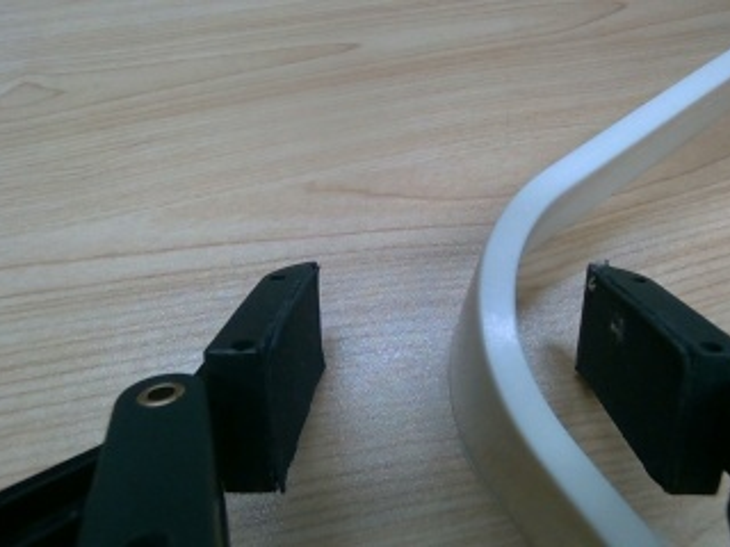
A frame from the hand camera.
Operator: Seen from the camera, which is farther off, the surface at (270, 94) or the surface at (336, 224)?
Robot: The surface at (270, 94)
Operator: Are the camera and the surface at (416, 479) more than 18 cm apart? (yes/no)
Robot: No
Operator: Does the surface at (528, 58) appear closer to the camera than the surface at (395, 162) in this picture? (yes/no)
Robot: No
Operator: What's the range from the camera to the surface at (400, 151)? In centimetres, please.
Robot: 13.9 cm
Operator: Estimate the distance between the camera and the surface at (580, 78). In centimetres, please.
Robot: 15.1 cm
